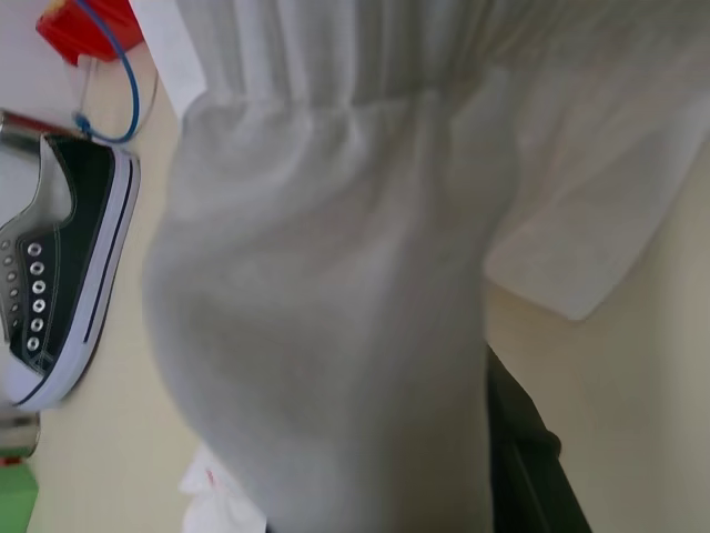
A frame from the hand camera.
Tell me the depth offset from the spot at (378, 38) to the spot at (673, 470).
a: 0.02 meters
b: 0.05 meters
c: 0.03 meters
b
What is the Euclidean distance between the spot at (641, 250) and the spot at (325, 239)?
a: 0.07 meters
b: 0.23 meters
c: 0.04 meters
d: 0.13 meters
d
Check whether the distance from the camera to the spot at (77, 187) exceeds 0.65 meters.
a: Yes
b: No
b
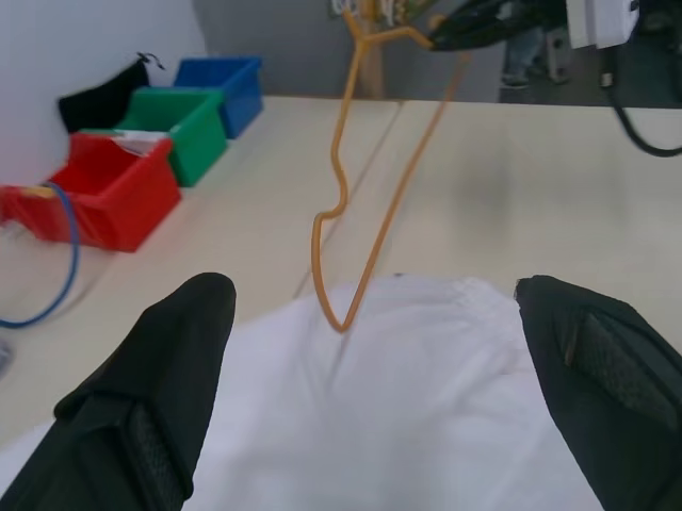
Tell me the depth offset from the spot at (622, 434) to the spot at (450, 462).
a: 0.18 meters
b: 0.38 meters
a
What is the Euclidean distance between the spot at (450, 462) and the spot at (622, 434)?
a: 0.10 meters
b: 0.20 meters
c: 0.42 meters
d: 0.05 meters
b
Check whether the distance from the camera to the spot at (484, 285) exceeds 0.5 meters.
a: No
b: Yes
a
